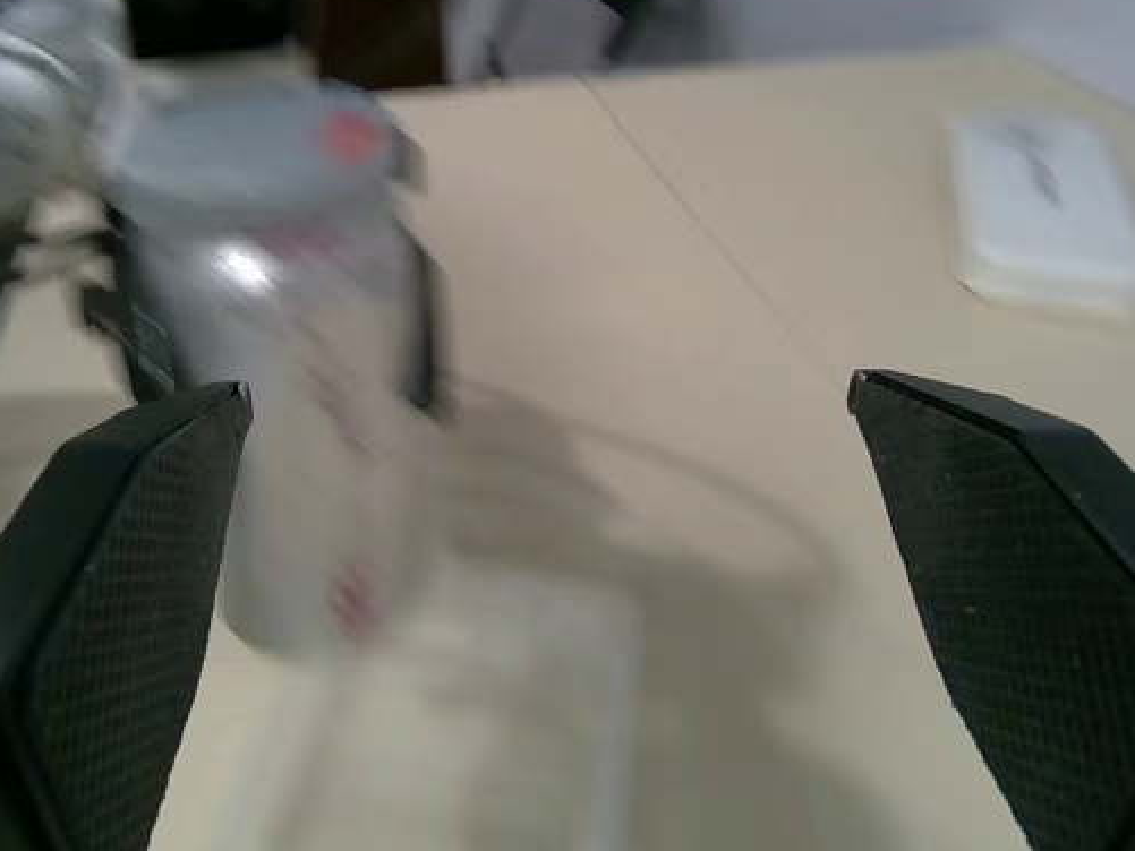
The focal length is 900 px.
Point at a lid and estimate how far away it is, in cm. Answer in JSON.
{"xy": [257, 152], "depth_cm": 15.4}
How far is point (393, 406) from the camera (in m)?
0.163
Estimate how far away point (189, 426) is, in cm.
8.4
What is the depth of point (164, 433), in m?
0.080
